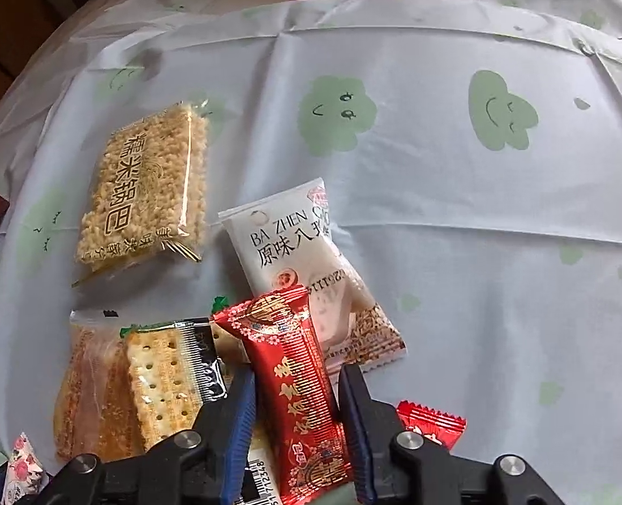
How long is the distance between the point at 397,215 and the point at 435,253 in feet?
0.083

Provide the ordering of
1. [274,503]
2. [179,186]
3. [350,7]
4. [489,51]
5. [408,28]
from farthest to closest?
[350,7] → [408,28] → [489,51] → [179,186] → [274,503]

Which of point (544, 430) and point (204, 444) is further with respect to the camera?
point (544, 430)

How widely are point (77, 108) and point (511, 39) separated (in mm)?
360

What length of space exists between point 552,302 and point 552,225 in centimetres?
3.9

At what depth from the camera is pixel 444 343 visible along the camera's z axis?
0.421 ft

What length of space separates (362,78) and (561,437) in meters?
0.218

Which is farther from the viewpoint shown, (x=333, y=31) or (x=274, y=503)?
(x=333, y=31)

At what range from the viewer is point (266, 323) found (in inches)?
4.62

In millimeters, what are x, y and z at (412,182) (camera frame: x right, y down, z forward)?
(49, -34, 161)

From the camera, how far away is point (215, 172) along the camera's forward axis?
18.6 cm

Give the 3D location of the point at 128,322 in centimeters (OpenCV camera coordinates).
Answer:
(-9.3, 3.4, 15.7)

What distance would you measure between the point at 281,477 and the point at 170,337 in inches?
2.62

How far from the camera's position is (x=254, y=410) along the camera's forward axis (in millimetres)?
105

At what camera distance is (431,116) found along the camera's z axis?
0.176 metres

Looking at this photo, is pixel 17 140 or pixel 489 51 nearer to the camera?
pixel 489 51

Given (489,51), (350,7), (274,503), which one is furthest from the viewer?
(350,7)

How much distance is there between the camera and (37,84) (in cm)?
36.8

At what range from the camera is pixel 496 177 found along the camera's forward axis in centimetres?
15.4

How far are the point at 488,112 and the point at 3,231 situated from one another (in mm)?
384

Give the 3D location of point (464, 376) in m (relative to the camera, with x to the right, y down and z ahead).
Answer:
(0.061, 0.048, 0.121)

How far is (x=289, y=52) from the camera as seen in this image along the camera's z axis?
220 millimetres

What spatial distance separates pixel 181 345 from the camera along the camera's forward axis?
0.123 meters
